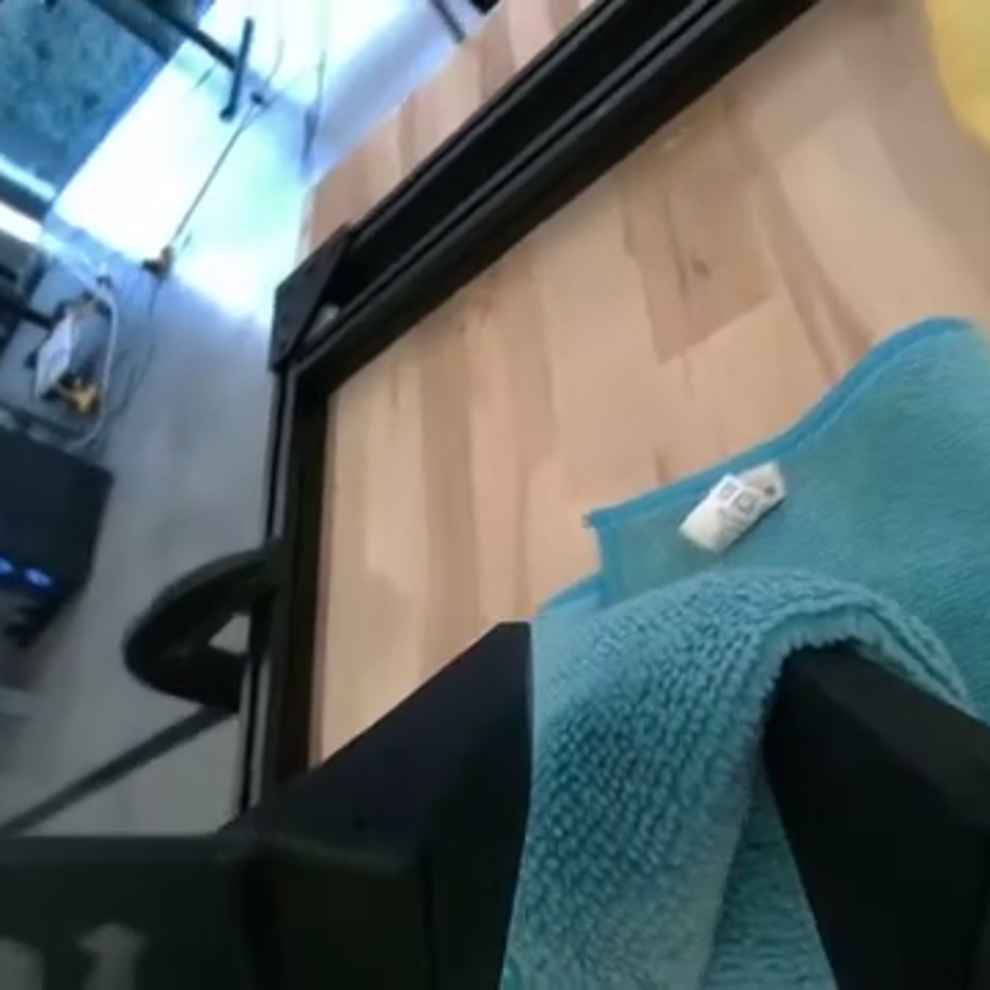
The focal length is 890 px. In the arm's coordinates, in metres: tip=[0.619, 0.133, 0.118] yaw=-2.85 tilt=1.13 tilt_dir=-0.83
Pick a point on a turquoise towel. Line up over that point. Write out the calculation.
Turquoise towel: pixel (661, 730)
Where the gripper would land: (637, 659)
Offset right in the image: about 0.007 m
Offset up in the image: about -0.014 m
Image right, in the arm's axes = (cos(yaw), sin(yaw)) = (cos(-2.85), sin(-2.85)) = (-0.958, -0.287)
Image up, in the arm's axes = (-sin(yaw), cos(yaw)) = (0.287, -0.958)
Move = offset right * image right + offset up * image up = 0.007 * (-0.958, -0.287) + (-0.014) * (0.287, -0.958) = (-0.011, 0.011) m
New position = tip + move = (0.619, 0.133) + (-0.011, 0.011) = (0.608, 0.144) m
Length of the move = sqrt((-0.011)^2 + 0.011^2) = 0.016 m
Already lined up (within 0.02 m)? 0.016 < 0.02, so yes
